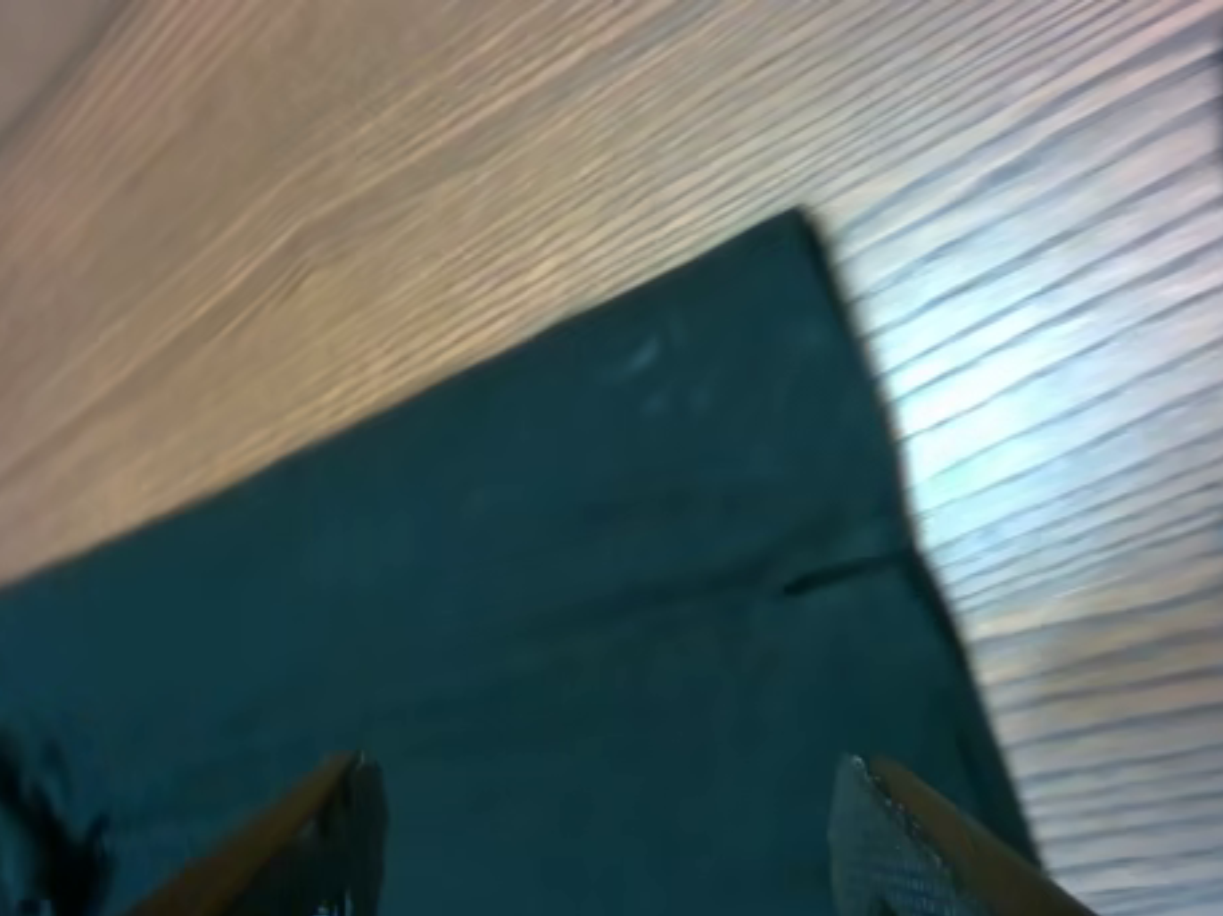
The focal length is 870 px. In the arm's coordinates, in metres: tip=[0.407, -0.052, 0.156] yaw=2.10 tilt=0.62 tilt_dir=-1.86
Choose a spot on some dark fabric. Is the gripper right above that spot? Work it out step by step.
Dark fabric: at (568, 593)
Going straight down, the gripper lands at: (864, 610)
Error right in the picture ≈ -0.094 m
Error up in the picture ≈ -0.001 m
Picture right, in the arm's axes = (cos(yaw), sin(yaw)) = (cos(2.10), sin(2.10)) = (-0.505, 0.863)
Picture up, in the arm's axes = (-sin(yaw), cos(yaw)) = (-0.863, -0.505)
Move = error right × picture right + error up × picture up = -0.094 × (-0.505, 0.863) + (-0.001) × (-0.863, -0.505) = (0.048, -0.081) m
New position = tip + move = (0.407, -0.052) + (0.048, -0.081) = (0.455, -0.133) m
Distance to move = √(0.048² + (-0.081)²) = 0.094 m
Lined up (within 0.02 m)? 0.094 ≥ 0.02, so no
